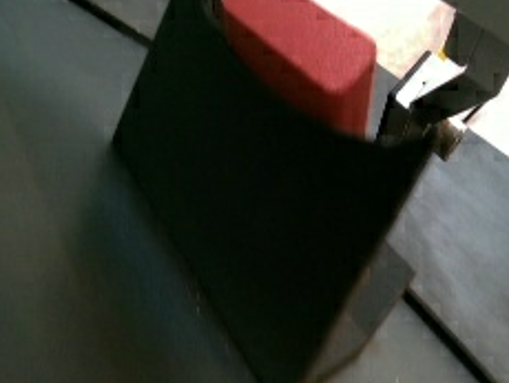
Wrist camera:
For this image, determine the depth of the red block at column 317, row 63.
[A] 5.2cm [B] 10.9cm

[B]

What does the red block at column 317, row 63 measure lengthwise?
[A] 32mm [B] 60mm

[B]

